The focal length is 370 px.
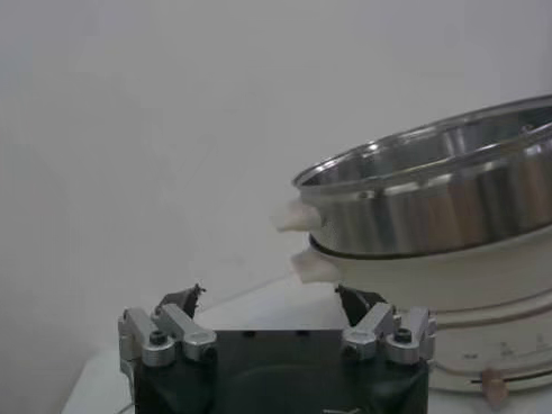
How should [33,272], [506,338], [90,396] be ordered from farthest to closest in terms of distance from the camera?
[33,272] → [90,396] → [506,338]

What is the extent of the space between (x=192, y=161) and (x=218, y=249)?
0.173 m

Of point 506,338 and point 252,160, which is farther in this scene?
point 252,160

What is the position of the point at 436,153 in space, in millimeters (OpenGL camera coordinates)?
(208, 69, -499)

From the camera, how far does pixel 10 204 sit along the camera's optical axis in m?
0.580

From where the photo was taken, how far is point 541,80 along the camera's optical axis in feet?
2.920

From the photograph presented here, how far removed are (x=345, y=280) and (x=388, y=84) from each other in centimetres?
55.2

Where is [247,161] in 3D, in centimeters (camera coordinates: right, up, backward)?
(-5.4, 8.6, -70.2)

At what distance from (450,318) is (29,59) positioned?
675 millimetres

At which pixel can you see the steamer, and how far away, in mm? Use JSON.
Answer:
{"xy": [459, 195], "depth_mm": 288}

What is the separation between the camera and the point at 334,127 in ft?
2.463

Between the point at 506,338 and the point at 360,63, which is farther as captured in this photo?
the point at 360,63

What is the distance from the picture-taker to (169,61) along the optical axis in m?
0.634

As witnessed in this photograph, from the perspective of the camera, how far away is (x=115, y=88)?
610 millimetres

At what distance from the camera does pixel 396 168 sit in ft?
1.682

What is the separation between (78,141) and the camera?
60.1 cm

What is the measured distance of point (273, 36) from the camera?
2.265 ft

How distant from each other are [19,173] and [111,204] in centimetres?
15.2
